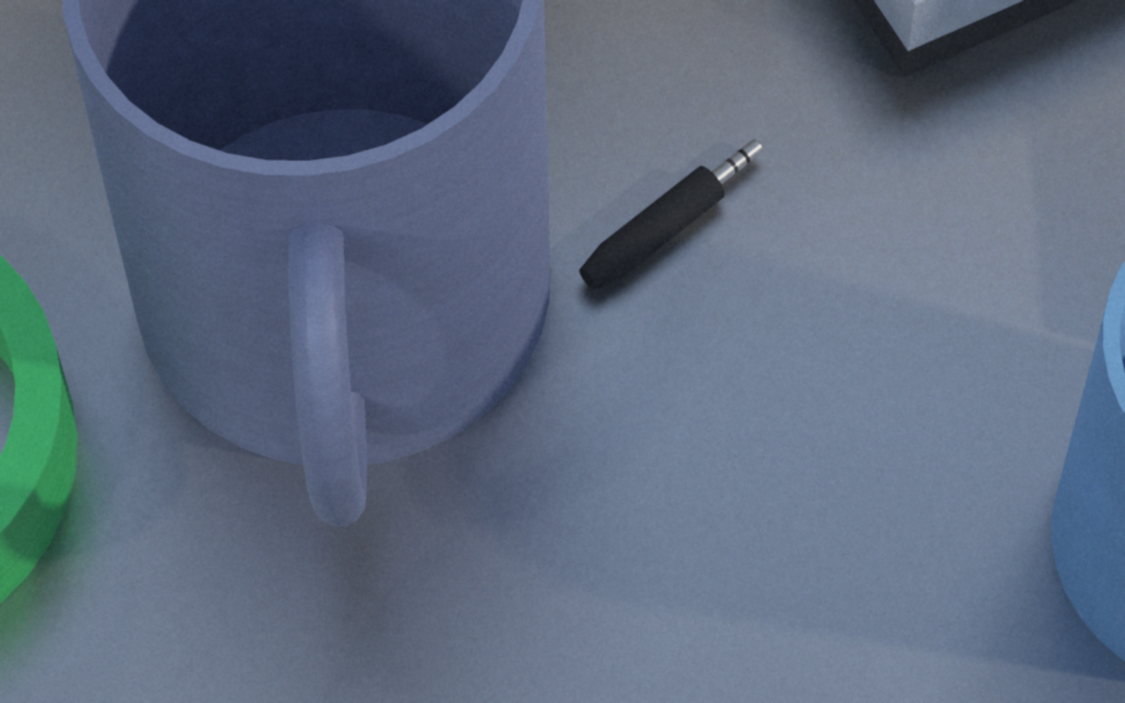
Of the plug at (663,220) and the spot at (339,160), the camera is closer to the spot at (339,160).
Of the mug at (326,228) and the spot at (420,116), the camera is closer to the mug at (326,228).
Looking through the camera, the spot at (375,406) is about 0.670 m away.
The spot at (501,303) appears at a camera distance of 0.666 m.
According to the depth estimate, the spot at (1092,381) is 0.625 m from the camera.
